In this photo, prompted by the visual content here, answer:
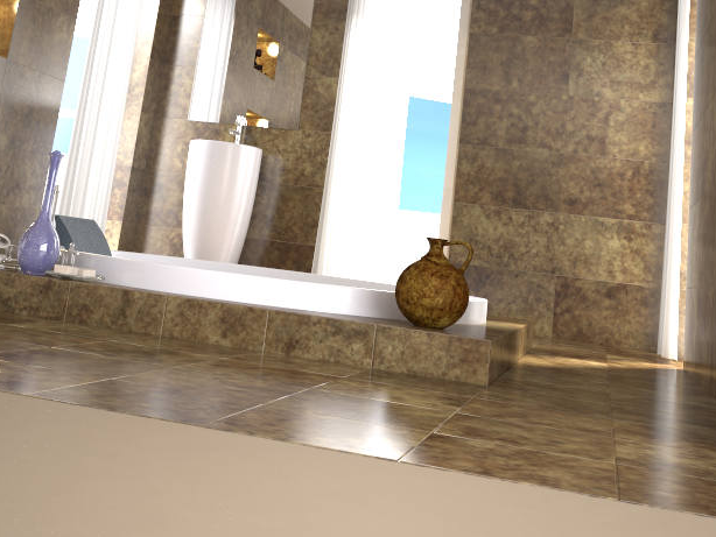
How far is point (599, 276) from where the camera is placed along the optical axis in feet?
19.9

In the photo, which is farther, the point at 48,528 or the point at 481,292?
the point at 481,292

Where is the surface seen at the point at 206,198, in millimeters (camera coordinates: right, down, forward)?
(-911, -416, 6161)

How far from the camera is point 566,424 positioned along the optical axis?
2399 millimetres

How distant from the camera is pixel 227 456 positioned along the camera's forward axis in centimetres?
158

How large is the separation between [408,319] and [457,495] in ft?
5.68

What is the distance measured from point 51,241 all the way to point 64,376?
1.36 meters

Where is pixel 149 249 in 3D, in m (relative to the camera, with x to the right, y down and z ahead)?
(-1.35, -0.12, 6.70)

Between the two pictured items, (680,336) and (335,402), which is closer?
(335,402)

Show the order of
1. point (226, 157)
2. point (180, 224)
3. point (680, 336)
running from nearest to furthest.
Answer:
point (680, 336) → point (226, 157) → point (180, 224)

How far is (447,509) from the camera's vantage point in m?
1.42

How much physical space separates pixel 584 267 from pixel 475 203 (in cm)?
73

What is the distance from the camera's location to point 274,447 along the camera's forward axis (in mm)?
1686

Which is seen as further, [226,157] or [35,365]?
[226,157]

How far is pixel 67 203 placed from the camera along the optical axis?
5.71 metres

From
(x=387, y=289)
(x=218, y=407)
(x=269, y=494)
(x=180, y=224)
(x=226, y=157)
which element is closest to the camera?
(x=269, y=494)

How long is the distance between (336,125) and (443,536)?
5264mm

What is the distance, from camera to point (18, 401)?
179 cm

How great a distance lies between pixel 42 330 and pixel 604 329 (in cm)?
386

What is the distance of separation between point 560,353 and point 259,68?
9.39ft

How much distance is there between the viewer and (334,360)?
10.2 feet

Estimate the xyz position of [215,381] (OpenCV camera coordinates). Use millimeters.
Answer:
(-316, 239, 2352)

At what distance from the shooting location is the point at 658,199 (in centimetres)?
599
